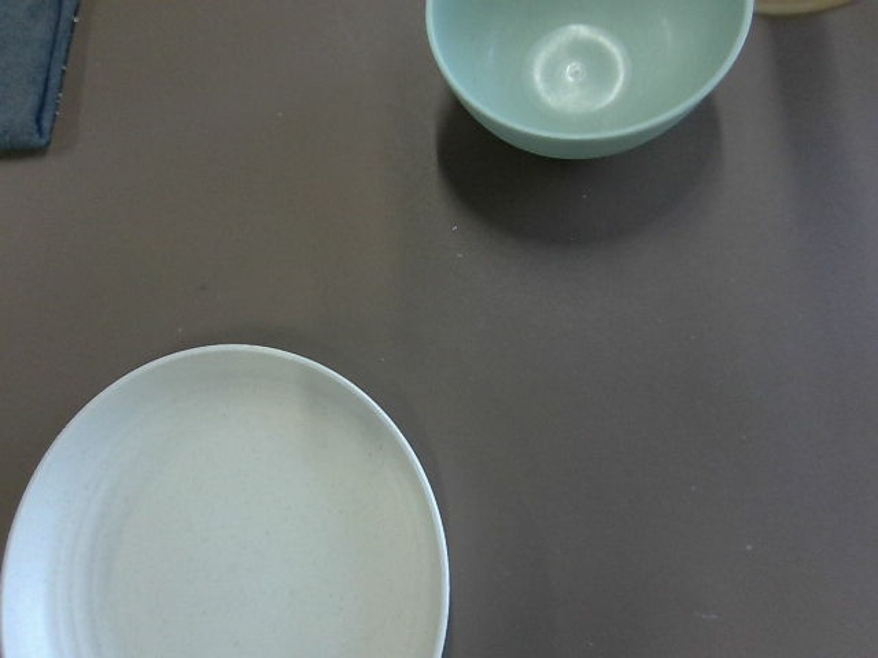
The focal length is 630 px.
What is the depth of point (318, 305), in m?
0.315
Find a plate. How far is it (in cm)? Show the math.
Pixel: (229, 506)
Endpoints: (22, 501), (434, 501)
Span in the image = 434 - 22 = 412 px
Physical span: about 18.6 cm
Distance from the camera = focal length * physical span / span in the image = 630 * 18.6 / 412 = 28.4 cm
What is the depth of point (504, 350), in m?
0.295
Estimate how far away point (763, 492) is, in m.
0.264
